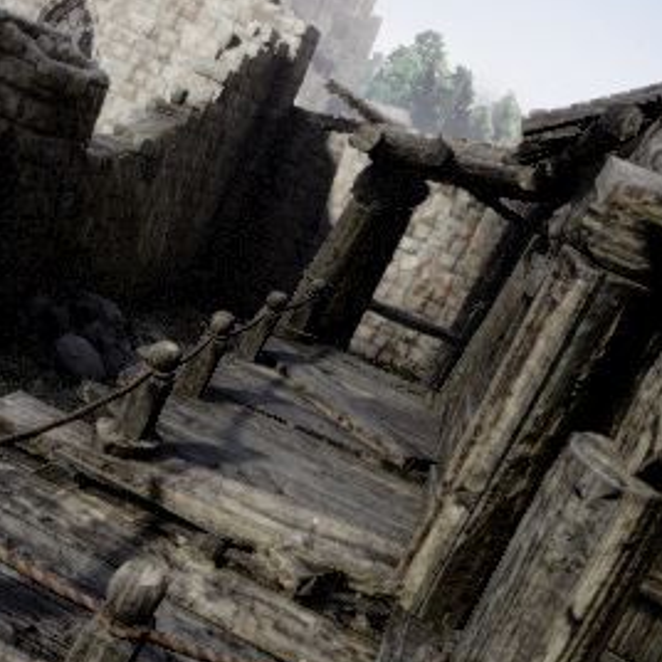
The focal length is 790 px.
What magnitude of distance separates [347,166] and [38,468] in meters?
17.8

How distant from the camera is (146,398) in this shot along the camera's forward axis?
5030mm

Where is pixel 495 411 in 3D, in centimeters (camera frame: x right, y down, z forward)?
(93, 46, 443)

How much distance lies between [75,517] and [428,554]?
2043 mm

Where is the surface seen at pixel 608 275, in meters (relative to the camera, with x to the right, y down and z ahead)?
(1.49, -0.28, 4.24)

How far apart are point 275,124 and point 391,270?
5.14 meters

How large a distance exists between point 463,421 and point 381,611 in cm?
158

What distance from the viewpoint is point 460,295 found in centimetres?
2257

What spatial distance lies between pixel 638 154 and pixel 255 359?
4.56 metres

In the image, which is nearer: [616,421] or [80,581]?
[80,581]

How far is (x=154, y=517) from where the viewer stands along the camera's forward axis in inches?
189

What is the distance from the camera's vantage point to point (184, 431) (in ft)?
19.2

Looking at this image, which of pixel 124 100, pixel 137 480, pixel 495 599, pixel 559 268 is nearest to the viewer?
pixel 495 599

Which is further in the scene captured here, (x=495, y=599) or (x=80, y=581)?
(x=80, y=581)

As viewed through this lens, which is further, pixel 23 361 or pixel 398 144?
pixel 23 361

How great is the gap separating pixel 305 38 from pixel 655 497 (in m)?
19.7

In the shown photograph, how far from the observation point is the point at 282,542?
183 inches

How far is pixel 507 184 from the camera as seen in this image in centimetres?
899

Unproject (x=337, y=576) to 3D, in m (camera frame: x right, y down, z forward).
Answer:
(0.04, 1.45, 4.54)

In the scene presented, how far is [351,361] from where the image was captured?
31.5 feet

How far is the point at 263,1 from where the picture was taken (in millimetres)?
20738

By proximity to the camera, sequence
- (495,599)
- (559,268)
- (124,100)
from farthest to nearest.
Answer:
(124,100)
(559,268)
(495,599)

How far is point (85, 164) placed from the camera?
13776mm
